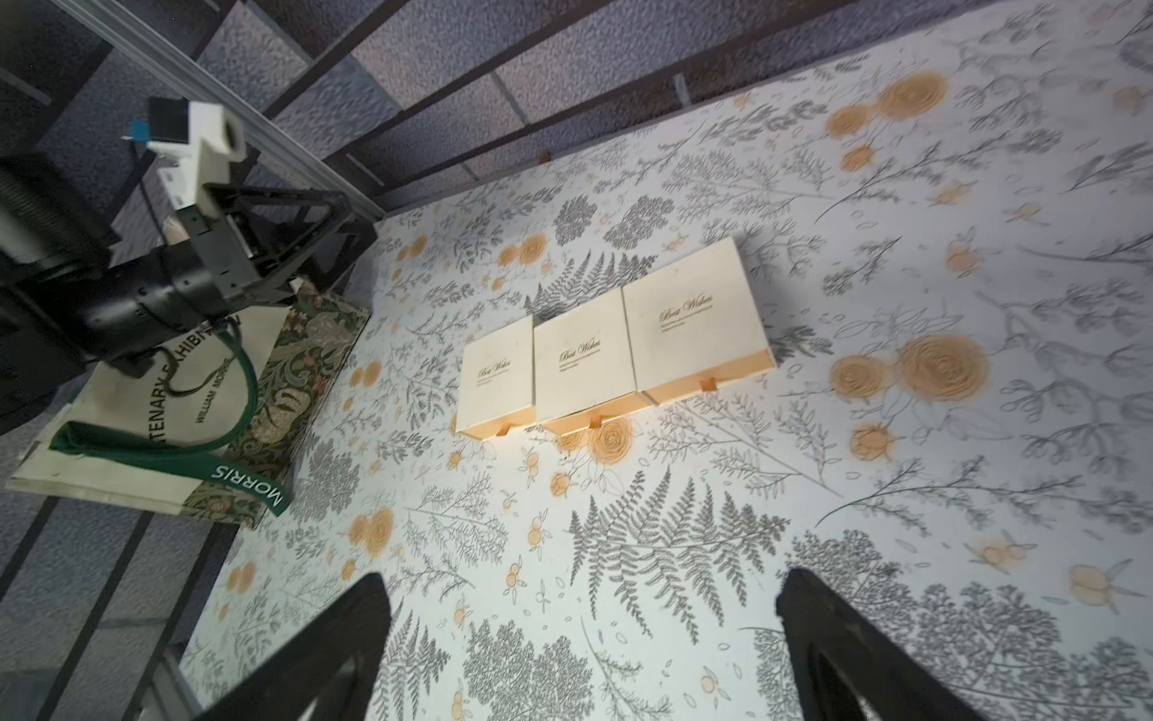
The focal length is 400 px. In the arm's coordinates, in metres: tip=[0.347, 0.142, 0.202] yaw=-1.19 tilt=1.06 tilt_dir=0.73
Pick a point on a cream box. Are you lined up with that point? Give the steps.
Cream box: at (698, 339)
Where the gripper would land if lowered straight down: (753, 602)
Error right in the picture ≈ -0.001 m
Error up in the picture ≈ 0.148 m
Picture right, in the arm's axes = (cos(yaw), sin(yaw)) = (cos(-1.19), sin(-1.19)) = (0.372, -0.928)
Picture up, in the arm's axes = (-sin(yaw), cos(yaw)) = (0.928, 0.372)
Move = error right × picture right + error up × picture up = -0.001 × (0.372, -0.928) + 0.148 × (0.928, 0.372) = (0.137, 0.056) m
New position = tip + move = (0.347, 0.142) + (0.137, 0.056) = (0.484, 0.198) m
Length of the move = √(0.137² + 0.056²) = 0.148 m
Lined up (within 0.02 m)? 0.148 ≥ 0.02, so no
